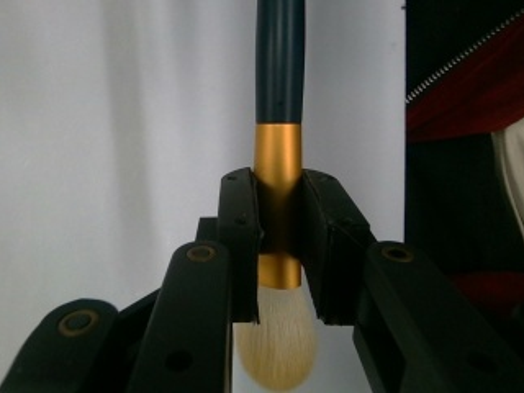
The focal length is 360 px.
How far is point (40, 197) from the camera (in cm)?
17.7
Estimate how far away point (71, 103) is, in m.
0.171
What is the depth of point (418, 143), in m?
0.232
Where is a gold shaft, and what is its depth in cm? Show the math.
Location: (277, 136)
Endpoints: (278, 125), (278, 287)
Size in the image = 287 - 125 = 162 px
Real size ≈ 4.0 cm
Distance = focal length · real size / size in the image = 360 · 4.0 / 162 = 8.9 cm
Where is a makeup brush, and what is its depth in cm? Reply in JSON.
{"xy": [275, 341], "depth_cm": 9.1}
